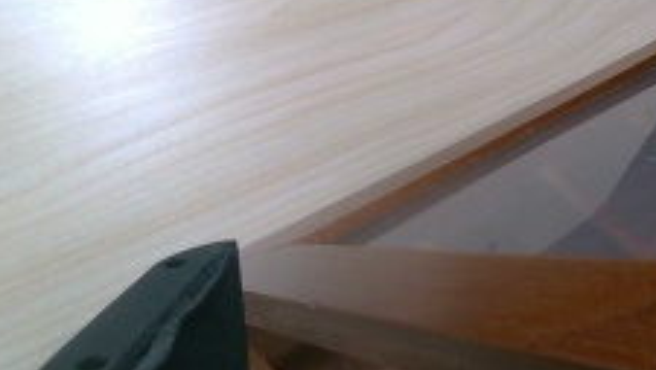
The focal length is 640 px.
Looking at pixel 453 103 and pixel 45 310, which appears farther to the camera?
pixel 453 103

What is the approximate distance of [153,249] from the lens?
24.8 centimetres

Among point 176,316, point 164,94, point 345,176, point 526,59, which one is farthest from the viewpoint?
point 526,59

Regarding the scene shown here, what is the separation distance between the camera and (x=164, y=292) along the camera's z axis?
0.084 meters

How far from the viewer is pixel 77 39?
12.83 inches

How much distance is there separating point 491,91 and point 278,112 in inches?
4.63

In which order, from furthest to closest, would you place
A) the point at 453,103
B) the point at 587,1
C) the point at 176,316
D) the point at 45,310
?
the point at 587,1 > the point at 453,103 > the point at 45,310 > the point at 176,316

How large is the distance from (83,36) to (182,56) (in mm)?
46

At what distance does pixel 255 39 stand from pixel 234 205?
11.5cm

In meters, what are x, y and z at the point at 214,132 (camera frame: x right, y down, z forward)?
(-0.049, -0.023, 0.294)

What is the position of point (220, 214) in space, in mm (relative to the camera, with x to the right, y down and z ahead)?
(-42, 12, 263)

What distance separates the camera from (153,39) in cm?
33.3

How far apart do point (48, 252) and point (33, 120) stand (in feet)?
0.230

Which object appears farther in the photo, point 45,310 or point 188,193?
point 188,193

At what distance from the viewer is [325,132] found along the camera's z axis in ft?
0.993

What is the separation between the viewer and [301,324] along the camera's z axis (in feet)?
0.419

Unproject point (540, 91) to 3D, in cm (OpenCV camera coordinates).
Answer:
(12.0, -5.3, 34.8)

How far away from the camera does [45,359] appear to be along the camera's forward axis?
0.701 ft

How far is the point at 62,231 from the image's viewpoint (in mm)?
249

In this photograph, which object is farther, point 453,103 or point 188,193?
point 453,103

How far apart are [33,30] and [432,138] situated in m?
0.195

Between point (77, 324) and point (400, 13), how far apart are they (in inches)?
9.91

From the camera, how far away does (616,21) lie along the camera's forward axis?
1.363ft
